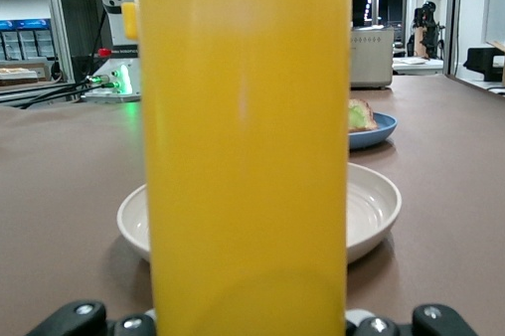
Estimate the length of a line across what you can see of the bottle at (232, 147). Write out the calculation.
True span ~ 4.5 cm
Endpoints: (145, 147), (347, 147)
Span in the image = 347 - 145 = 202 px
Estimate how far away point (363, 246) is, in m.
0.207
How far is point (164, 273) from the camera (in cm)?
8.3
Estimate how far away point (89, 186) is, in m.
0.391
